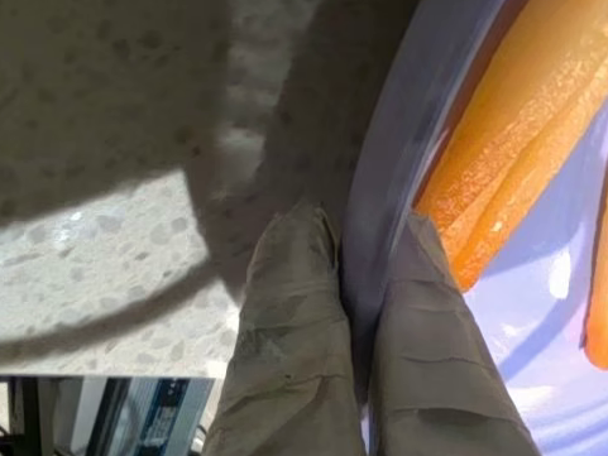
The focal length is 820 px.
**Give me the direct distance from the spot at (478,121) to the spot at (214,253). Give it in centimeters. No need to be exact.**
6 centimeters

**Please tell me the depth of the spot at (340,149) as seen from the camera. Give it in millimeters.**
164 millimeters

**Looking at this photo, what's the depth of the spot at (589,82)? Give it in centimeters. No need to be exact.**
13 centimeters

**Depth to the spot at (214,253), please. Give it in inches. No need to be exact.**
6 inches

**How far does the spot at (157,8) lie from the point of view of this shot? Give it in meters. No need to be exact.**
0.14 meters

